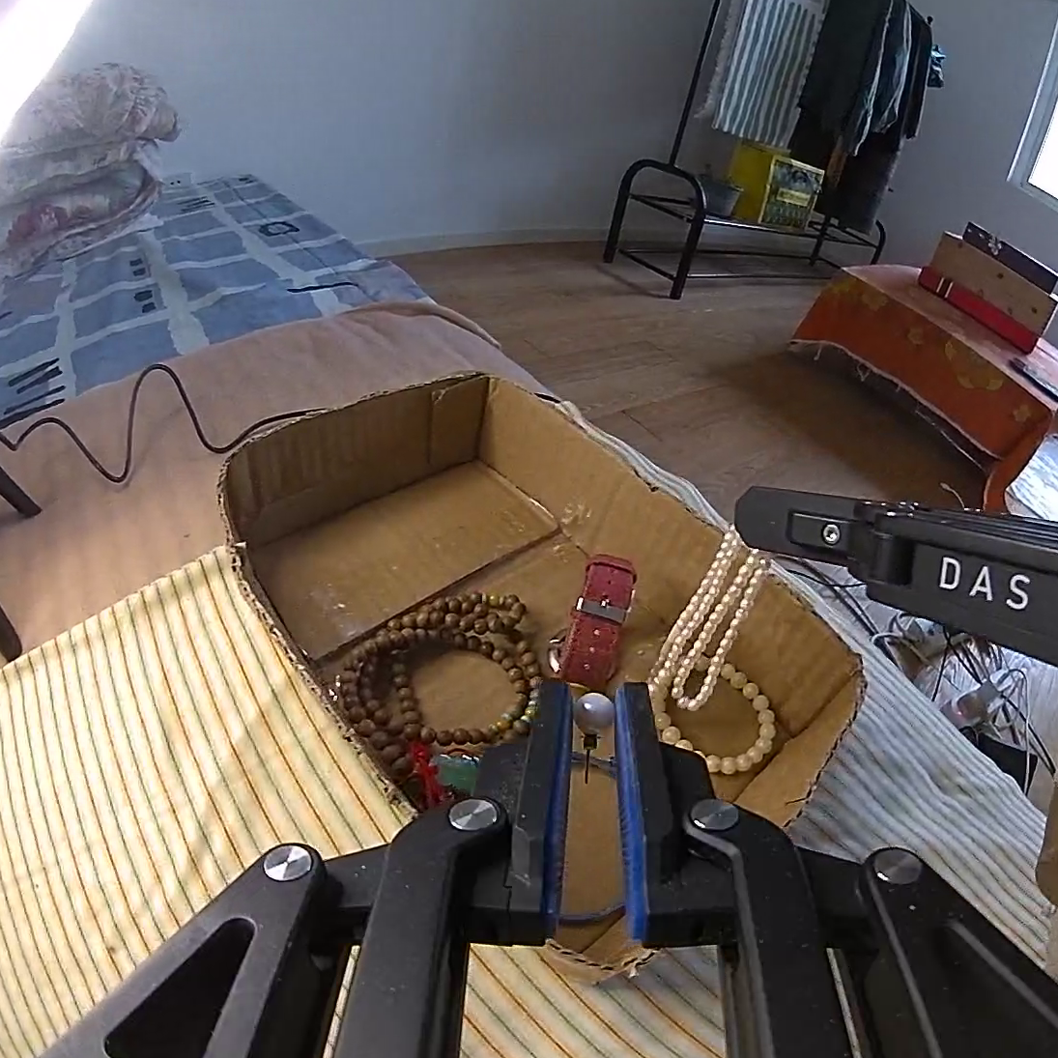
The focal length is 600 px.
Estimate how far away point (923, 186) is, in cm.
226.4
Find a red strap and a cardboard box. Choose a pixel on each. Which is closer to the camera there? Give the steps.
Red strap: at (600, 619), depth: about 22.5 cm
Cardboard box: at (354, 465), depth: about 29.3 cm
Depths: 22.5 < 29.3
Answer: red strap
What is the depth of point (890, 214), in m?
2.443
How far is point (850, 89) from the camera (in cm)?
140.7
